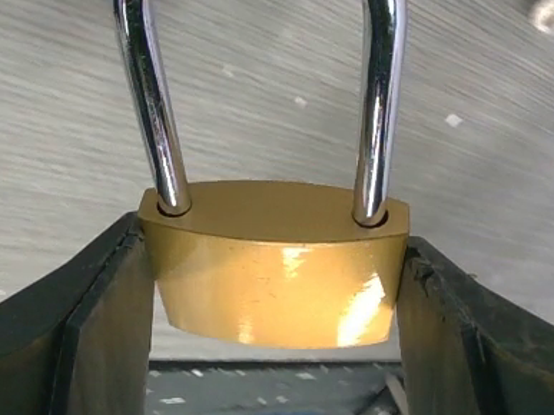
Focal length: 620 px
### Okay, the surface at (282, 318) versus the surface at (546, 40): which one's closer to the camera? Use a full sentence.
Depth-wise, of the surface at (282, 318) and the surface at (546, 40), the nearer is the surface at (282, 318).

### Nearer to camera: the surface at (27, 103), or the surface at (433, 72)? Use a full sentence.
For the surface at (27, 103) versus the surface at (433, 72), closer to the camera is the surface at (27, 103).

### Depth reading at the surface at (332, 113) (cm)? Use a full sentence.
In camera coordinates, the surface at (332, 113) has a depth of 24.2 cm.

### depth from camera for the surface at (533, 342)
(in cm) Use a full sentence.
The distance between the lens and the surface at (533, 342) is 8.0 cm.

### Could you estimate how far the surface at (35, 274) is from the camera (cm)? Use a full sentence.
As far as I can tell, the surface at (35, 274) is 25.1 cm from the camera.

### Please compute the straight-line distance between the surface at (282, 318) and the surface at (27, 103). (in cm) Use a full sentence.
The distance separating the surface at (282, 318) and the surface at (27, 103) is roughly 11.3 cm.

